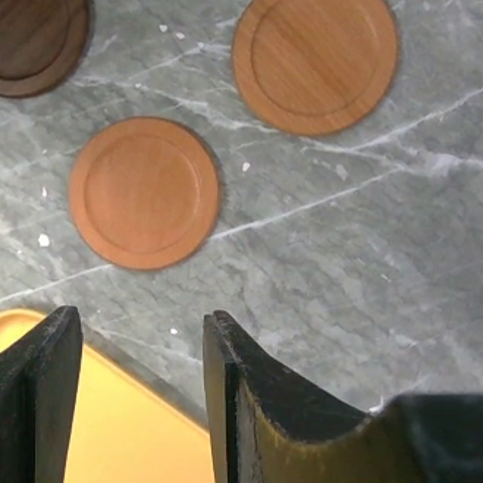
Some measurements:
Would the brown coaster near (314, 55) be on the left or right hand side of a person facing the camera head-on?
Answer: Left.
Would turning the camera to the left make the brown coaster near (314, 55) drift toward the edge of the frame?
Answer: Yes.
